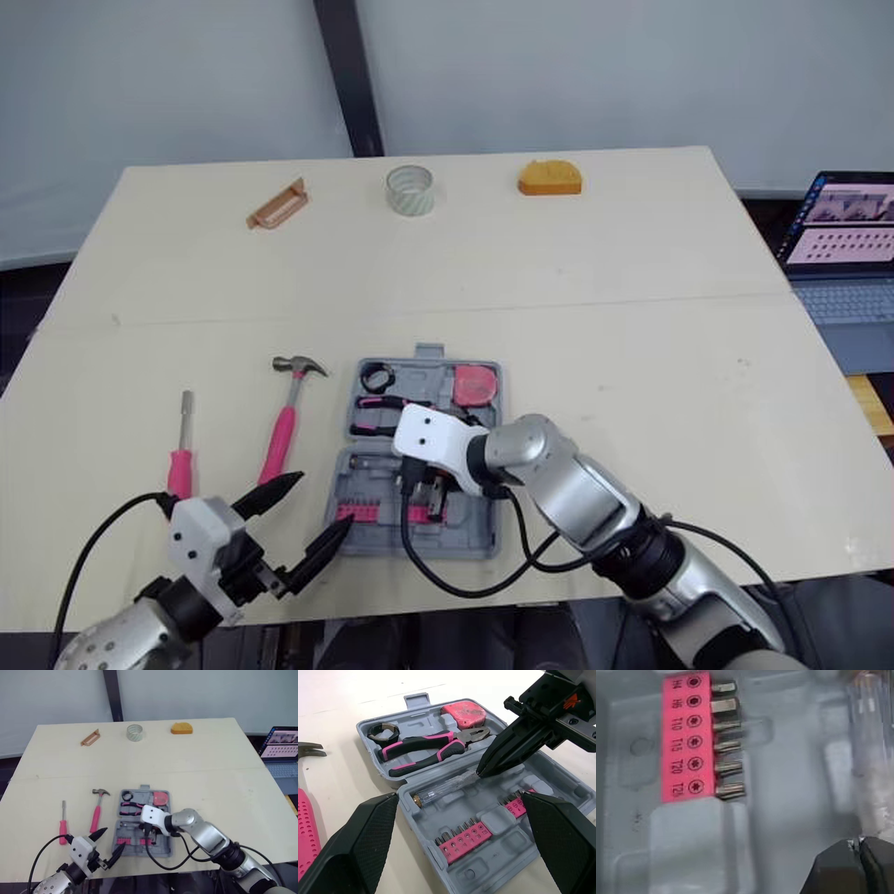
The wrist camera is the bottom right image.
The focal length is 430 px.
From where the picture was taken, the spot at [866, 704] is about 13.4 centimeters away.
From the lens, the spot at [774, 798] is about 13.0 centimeters away.
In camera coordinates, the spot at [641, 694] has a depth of 16.1 centimeters.
